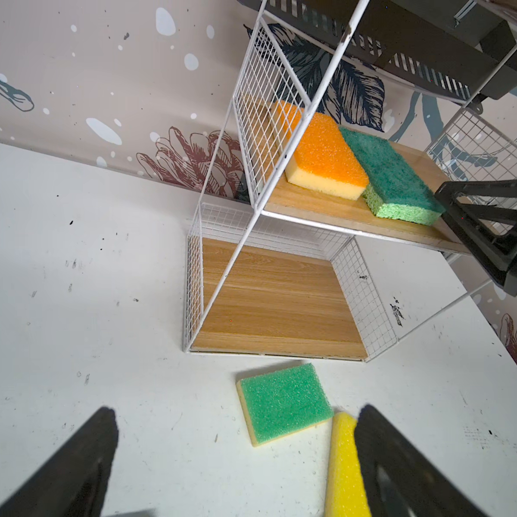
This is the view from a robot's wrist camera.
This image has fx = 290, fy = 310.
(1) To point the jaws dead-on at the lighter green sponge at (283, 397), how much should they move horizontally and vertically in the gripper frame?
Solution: 6.7 centimetres right, then 23.6 centimetres down
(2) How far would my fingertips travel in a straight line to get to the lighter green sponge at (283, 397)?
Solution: 31.3 centimetres
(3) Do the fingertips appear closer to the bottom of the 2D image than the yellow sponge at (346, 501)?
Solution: no
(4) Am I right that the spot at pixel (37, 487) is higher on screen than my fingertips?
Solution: no
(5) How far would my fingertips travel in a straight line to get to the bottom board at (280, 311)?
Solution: 38.1 centimetres
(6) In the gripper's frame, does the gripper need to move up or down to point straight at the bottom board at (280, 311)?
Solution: down
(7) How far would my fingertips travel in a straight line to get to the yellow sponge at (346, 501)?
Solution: 33.6 centimetres
